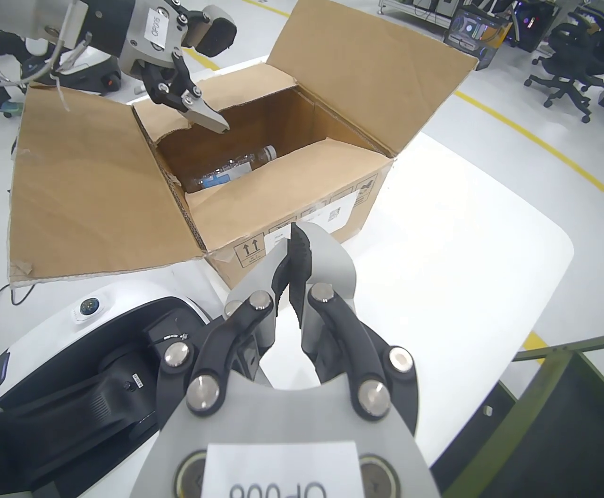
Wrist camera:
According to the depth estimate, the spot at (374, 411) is 2.1 in from the camera.
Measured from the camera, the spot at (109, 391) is 22.0 in away.
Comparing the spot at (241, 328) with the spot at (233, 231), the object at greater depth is the spot at (233, 231).
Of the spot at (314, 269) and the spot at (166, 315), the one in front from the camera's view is the spot at (314, 269).
